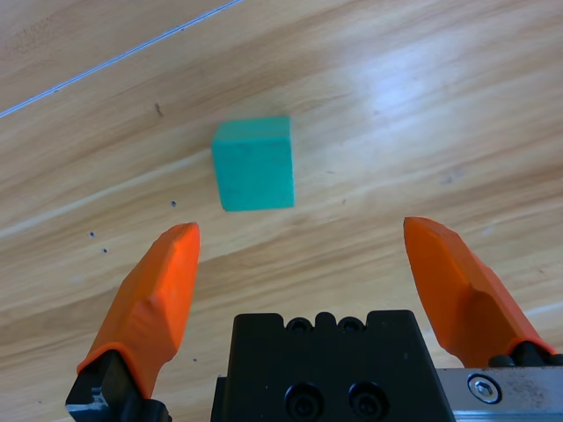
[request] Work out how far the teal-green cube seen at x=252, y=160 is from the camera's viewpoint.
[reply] About 175 mm
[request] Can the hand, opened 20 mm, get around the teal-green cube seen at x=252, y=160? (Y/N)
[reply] N
